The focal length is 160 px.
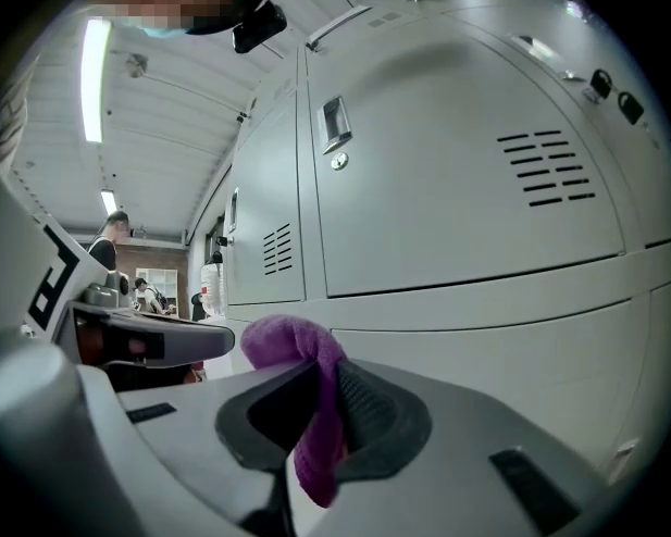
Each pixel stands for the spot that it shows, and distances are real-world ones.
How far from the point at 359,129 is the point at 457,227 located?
13.8 cm

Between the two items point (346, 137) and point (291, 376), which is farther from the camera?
point (346, 137)

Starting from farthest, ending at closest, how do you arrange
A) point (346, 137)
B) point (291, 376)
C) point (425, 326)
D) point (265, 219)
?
point (265, 219) → point (346, 137) → point (425, 326) → point (291, 376)

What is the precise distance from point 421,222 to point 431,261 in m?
0.028

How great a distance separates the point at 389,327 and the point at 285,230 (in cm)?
16.1

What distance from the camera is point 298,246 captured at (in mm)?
181

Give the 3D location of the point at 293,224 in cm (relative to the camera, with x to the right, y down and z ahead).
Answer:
(-5.1, -5.3, 19.0)

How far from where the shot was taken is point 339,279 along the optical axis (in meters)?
0.145

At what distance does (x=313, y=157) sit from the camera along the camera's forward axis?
7.03 inches

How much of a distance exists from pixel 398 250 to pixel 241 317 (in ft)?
0.924

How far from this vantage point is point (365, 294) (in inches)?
5.10

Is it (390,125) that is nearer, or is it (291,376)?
(291,376)

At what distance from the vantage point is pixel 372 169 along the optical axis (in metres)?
0.131

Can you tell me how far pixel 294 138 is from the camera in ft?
0.681

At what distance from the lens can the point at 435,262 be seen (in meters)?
0.100

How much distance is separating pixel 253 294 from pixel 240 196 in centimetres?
22.2

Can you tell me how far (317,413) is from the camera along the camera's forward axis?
9.0 cm

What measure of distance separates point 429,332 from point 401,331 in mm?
19

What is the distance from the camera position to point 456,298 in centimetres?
9.0

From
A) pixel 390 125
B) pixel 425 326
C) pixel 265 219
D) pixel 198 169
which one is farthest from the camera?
pixel 198 169

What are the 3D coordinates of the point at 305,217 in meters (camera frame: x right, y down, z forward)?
(-0.034, -0.057, 0.178)

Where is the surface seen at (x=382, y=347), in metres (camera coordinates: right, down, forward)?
(0.036, 0.061, 0.117)

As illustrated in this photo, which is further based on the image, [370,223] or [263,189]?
[263,189]
